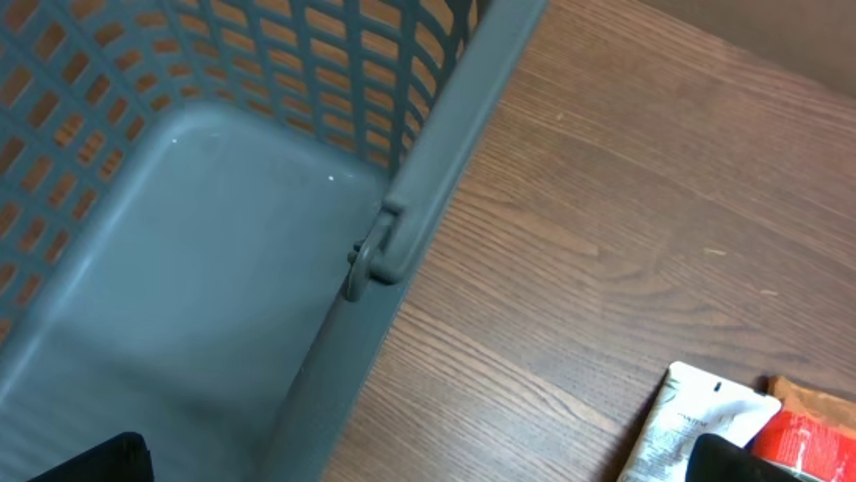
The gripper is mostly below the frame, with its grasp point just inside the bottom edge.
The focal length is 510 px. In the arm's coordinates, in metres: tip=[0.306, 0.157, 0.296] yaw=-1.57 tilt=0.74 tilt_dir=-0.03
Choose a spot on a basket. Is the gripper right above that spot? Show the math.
Basket: at (188, 157)
Where the gripper would land: (400, 438)
Offset right in the image ≈ -0.179 m
Offset up in the image ≈ 0.220 m
Image right, in the arm's axes = (cos(yaw), sin(yaw)) = (cos(-1.57), sin(-1.57)) = (0.001, -1.000)
Image up, in the arm's axes = (-sin(yaw), cos(yaw)) = (1.000, 0.001)
Move = offset right × image right + offset up × image up = -0.179 × (0.001, -1.000) + 0.220 × (1.000, 0.001) = (0.220, 0.179) m
Goal = tip + move = (0.306, 0.157) + (0.220, 0.179) = (0.526, 0.336) m
Distance to move = √(0.220² + 0.179²) = 0.284 m
Lined up (within 0.02 m)? 0.284 ≥ 0.02, so no
